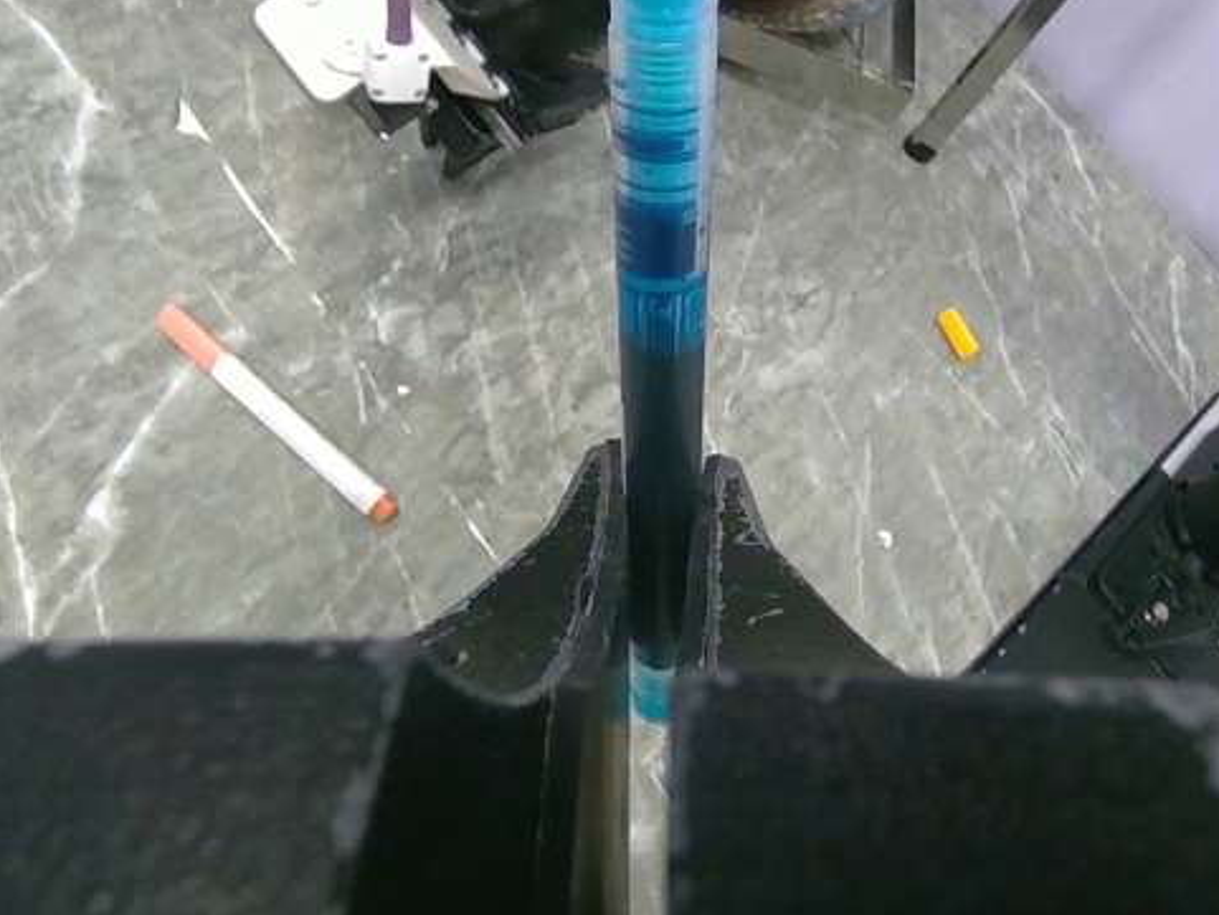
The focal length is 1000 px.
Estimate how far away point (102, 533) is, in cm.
35.7
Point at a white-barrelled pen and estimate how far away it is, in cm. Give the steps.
Location: (371, 498)
Opposite edges: (161, 312), (394, 519)
Apparent size = sqrt((394 - 161)**2 + (519 - 312)**2) = 312 px
True size ~ 12.7 cm
Distance from the camera = focal length * true size / apparent size = 1000 * 12.7 / 312 = 40.7 cm
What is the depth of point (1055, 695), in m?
0.033
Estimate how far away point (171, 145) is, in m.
0.444
